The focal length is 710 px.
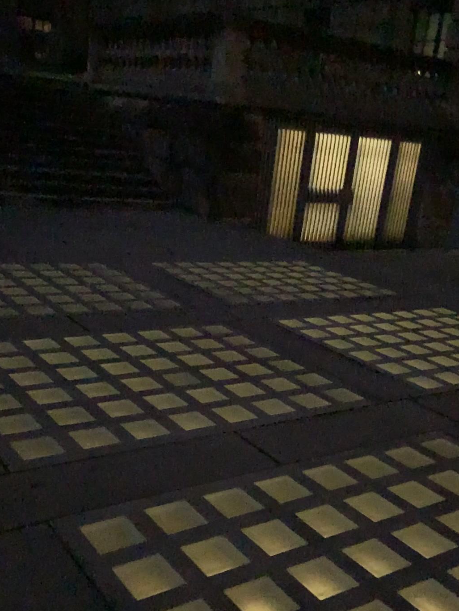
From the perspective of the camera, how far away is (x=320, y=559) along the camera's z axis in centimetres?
250

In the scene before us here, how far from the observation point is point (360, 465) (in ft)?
10.8

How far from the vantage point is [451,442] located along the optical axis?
367cm

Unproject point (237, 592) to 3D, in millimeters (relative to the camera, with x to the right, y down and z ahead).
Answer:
(24, 938, 2262)

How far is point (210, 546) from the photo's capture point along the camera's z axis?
2502mm

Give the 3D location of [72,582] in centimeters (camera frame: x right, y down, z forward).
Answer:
(-50, 88, 220)

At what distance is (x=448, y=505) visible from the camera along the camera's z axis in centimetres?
300

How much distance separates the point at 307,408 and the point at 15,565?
1.98 metres

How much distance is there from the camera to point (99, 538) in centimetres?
245

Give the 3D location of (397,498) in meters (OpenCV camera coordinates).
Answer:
(0.72, 0.84, 3.01)

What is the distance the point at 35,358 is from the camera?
13.4 feet

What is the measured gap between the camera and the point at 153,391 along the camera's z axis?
3.82m

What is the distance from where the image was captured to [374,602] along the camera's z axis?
229cm

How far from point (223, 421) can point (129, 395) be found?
0.55 meters
